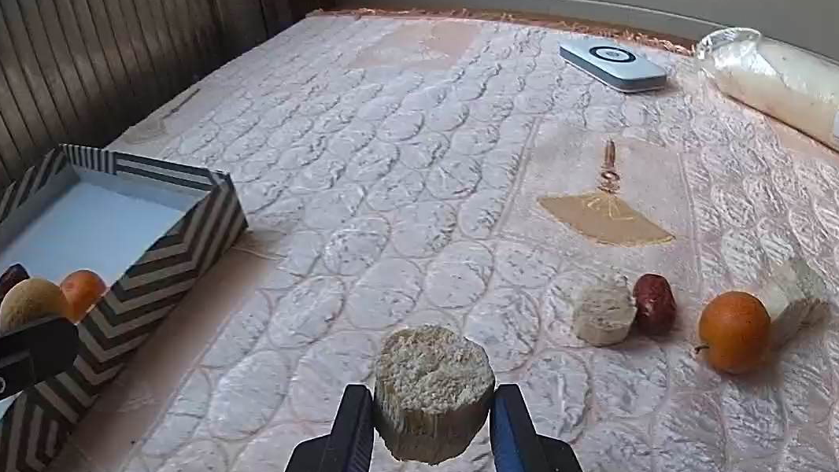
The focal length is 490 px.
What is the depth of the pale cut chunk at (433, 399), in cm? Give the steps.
True size: about 3.4 cm
Edge pixels: (428, 462), (439, 327)
Apparent size = sqrt((439 - 428)^2 + (462 - 327)^2) = 135 px
Depth = focal length * true size / apparent size = 490 * 3.4 / 135 = 12.3 cm
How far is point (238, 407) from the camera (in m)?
0.177
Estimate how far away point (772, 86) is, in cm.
28.4
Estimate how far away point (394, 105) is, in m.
0.346
